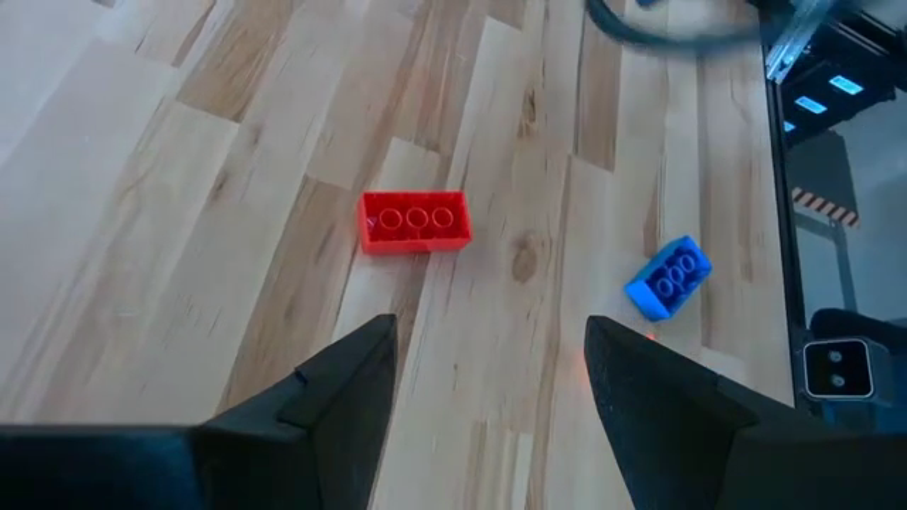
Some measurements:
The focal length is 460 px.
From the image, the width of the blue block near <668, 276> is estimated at 3.8 centimeters.
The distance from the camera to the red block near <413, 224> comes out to 27.1 centimeters.
